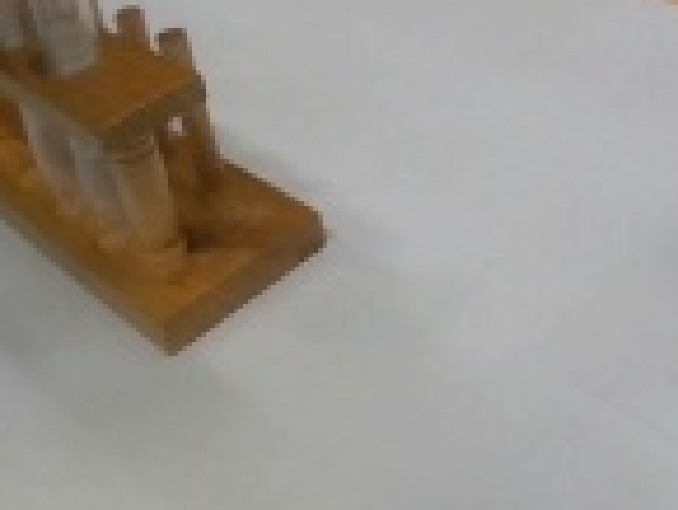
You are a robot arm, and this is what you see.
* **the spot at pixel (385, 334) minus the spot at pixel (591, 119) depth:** -6.6 cm.
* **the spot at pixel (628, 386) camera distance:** 28.3 cm.
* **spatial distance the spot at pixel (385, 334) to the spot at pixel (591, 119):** 12.9 cm.
